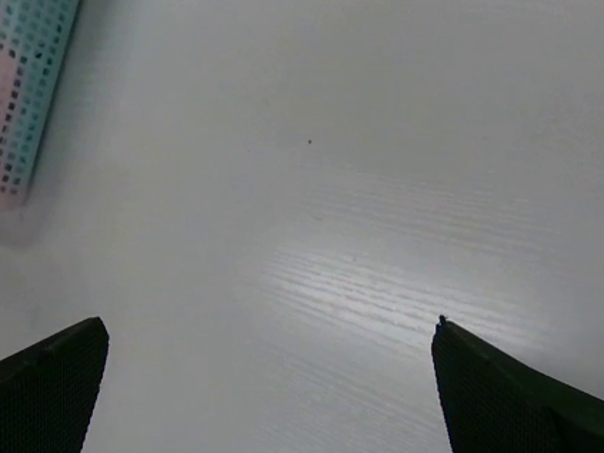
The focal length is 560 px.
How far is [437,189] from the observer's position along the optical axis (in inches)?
13.39

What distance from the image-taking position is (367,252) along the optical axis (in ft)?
1.163

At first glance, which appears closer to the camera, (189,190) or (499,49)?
(499,49)

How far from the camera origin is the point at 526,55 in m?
0.330

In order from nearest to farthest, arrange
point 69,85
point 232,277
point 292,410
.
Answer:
point 292,410
point 232,277
point 69,85

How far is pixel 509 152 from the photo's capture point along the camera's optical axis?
324mm

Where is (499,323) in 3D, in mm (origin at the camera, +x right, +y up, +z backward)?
(109, -54, -309)

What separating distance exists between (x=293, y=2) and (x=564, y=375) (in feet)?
1.015

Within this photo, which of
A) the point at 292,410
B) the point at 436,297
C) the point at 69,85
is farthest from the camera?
the point at 69,85

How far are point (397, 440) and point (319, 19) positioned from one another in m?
0.288

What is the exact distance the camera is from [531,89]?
32.5cm

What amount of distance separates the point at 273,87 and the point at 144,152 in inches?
5.03

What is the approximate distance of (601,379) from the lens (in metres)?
0.280

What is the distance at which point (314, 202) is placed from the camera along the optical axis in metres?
0.380

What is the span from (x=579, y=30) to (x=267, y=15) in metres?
0.217

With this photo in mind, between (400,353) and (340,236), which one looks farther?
(340,236)

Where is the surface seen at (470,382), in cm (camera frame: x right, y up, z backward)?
(3.6, -3.3, -11.8)

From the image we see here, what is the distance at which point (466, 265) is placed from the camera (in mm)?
323

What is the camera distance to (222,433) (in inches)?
15.02

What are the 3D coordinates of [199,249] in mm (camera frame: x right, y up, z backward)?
(-78, -17, -421)

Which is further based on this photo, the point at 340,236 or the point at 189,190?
the point at 189,190

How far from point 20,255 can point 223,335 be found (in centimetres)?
25.3

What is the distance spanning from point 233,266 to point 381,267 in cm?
11.3
